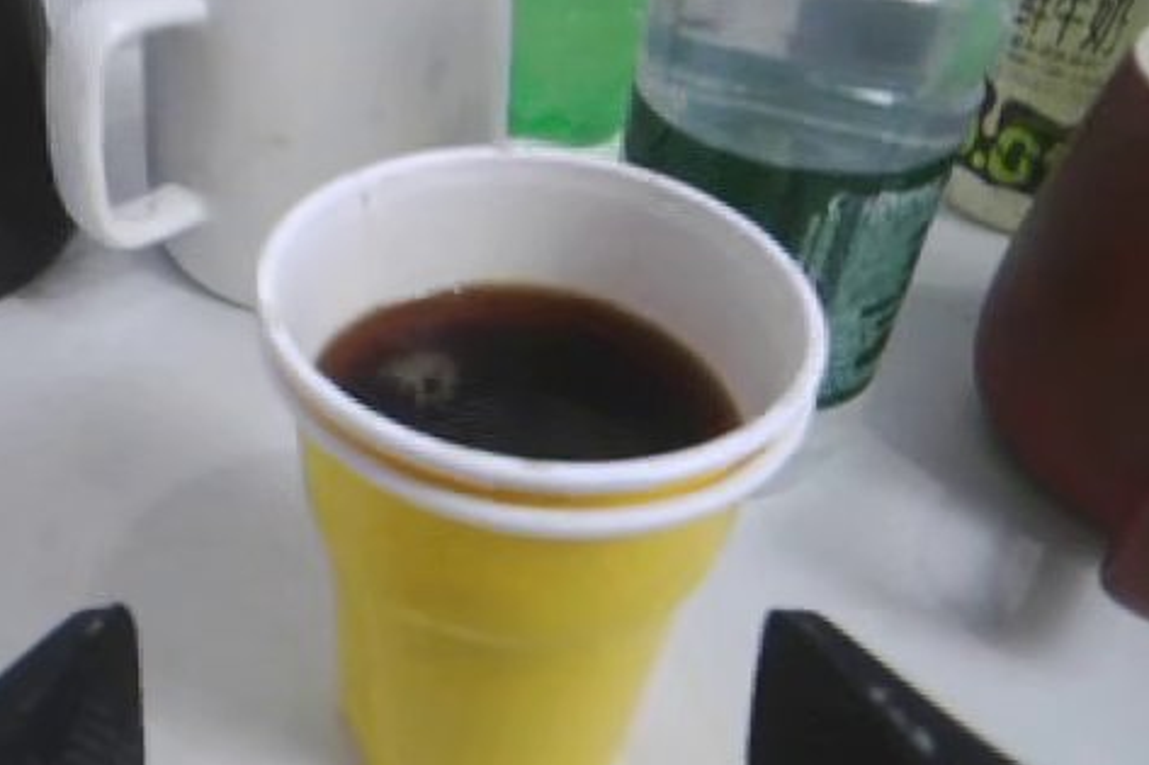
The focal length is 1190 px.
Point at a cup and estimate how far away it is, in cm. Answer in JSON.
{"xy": [321, 15], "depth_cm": 24.3}
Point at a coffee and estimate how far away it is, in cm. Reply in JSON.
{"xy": [530, 372], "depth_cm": 17.6}
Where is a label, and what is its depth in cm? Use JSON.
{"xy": [856, 227], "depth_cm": 20.3}
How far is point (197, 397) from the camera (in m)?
0.260
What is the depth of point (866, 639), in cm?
21.7
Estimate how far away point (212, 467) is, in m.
0.243
